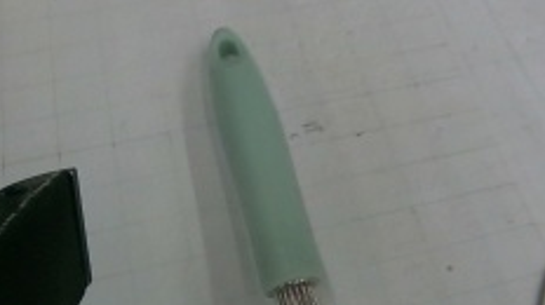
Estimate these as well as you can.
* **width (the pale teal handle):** 0.023 metres
